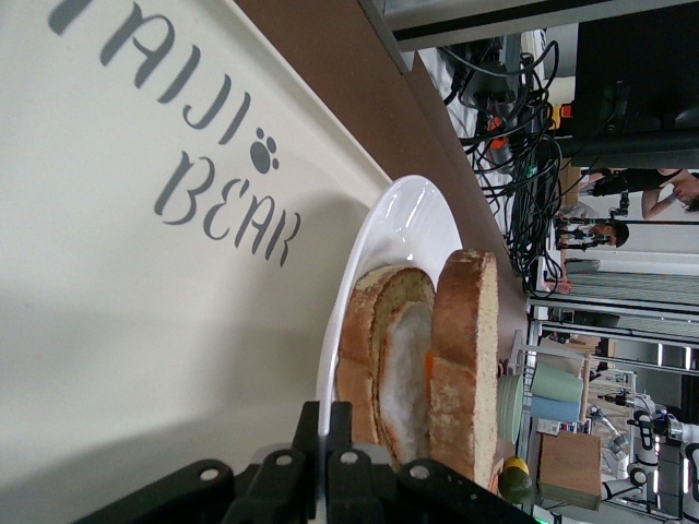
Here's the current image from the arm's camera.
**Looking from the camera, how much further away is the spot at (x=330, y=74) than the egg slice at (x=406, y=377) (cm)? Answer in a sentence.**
The spot at (x=330, y=74) sits deeper in the scene than the egg slice at (x=406, y=377), by 4.9 centimetres.

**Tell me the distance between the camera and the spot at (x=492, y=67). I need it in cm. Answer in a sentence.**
The camera sees the spot at (x=492, y=67) at a depth of 44.8 centimetres.

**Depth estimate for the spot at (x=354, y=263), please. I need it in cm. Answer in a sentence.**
Measured from the camera, the spot at (x=354, y=263) is 15.3 centimetres away.

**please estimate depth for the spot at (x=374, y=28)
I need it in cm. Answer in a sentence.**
In camera coordinates, the spot at (x=374, y=28) has a depth of 28.9 centimetres.

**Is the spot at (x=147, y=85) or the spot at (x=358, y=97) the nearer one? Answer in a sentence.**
Of the spot at (x=147, y=85) and the spot at (x=358, y=97), the lower depth value goes to the spot at (x=147, y=85).

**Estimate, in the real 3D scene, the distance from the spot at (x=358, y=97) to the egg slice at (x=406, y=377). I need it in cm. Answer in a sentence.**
The straight-line distance between the spot at (x=358, y=97) and the egg slice at (x=406, y=377) is 18.0 centimetres.

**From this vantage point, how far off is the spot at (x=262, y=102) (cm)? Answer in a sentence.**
The spot at (x=262, y=102) is at a depth of 18.9 centimetres.

